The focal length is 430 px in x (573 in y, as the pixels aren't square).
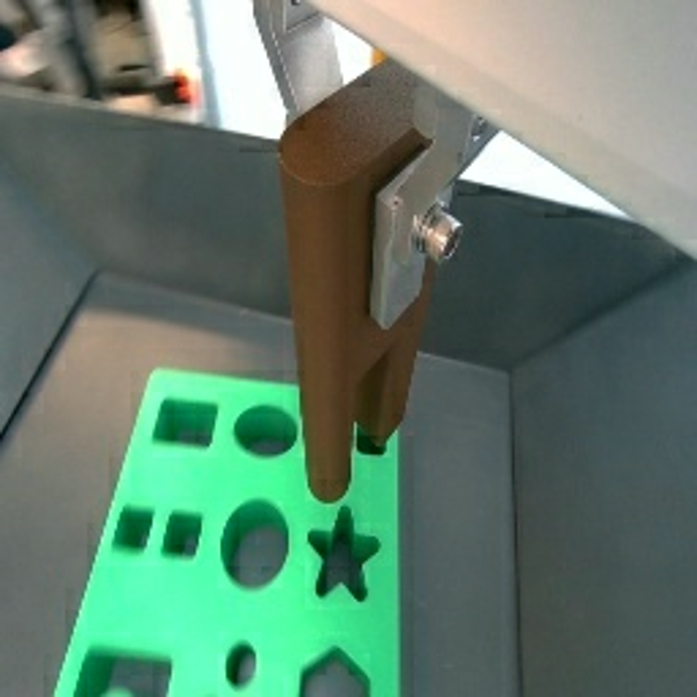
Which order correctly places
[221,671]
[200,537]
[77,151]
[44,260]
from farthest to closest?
1. [44,260]
2. [77,151]
3. [200,537]
4. [221,671]

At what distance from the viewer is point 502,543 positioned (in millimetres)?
383

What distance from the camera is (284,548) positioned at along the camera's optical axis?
36.8cm

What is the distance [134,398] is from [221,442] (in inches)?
5.23

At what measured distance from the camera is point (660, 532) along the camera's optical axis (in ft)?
0.988

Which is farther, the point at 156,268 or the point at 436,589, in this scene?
the point at 156,268

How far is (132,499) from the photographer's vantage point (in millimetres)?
338

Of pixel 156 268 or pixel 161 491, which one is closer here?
pixel 161 491

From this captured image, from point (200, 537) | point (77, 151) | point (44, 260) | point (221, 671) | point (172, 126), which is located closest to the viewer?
point (221, 671)

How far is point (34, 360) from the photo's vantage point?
0.441m

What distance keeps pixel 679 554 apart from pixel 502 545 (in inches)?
5.12

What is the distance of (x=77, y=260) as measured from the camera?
0.495 metres

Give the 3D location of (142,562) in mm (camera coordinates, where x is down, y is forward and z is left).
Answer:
(121, 317, 148)

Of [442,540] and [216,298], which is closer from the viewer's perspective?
[442,540]

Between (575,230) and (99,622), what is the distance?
0.445 m

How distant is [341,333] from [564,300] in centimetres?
34.2

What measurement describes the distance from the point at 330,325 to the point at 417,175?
4.7cm

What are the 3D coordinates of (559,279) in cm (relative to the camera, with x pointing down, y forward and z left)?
(-4.9, 39.9, -20.7)

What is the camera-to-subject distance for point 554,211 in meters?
0.367

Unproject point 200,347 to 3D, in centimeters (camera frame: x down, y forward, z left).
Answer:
(-0.1, 46.5, 15.4)

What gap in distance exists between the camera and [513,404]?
1.458ft

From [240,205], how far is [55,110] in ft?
0.616

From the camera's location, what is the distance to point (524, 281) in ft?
1.340
